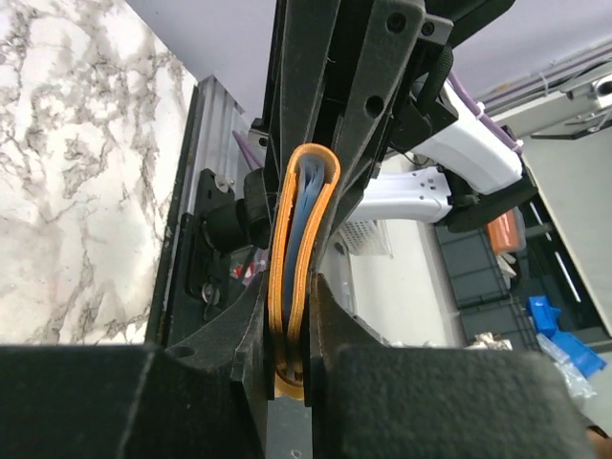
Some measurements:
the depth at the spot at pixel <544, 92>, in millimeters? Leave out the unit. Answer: 670
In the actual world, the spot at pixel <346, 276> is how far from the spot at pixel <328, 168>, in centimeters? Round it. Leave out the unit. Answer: 86
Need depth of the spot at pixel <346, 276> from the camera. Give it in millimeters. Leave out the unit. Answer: 986
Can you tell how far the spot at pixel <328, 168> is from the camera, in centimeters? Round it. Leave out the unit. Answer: 14
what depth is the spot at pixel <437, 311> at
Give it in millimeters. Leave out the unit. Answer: 2318
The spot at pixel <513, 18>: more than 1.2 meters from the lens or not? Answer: no
